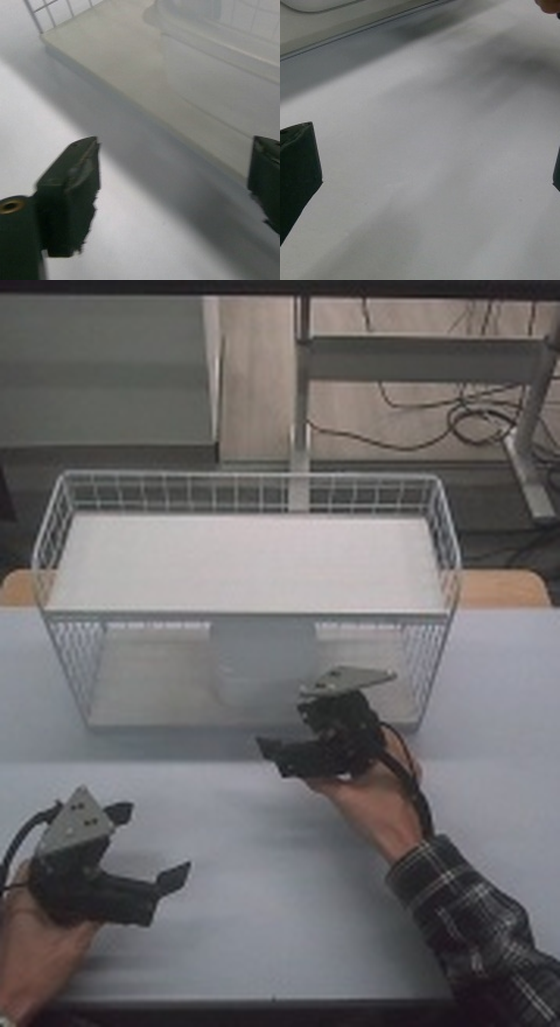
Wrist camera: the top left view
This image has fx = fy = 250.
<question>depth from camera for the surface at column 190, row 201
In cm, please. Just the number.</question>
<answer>15.7</answer>
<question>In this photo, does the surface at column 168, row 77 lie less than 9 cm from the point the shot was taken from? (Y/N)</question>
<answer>N</answer>
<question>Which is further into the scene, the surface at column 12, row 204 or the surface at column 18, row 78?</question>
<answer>surface at column 18, row 78</answer>
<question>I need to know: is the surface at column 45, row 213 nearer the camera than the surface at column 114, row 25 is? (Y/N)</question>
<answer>Y</answer>
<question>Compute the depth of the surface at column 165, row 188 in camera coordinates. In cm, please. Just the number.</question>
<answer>16.5</answer>
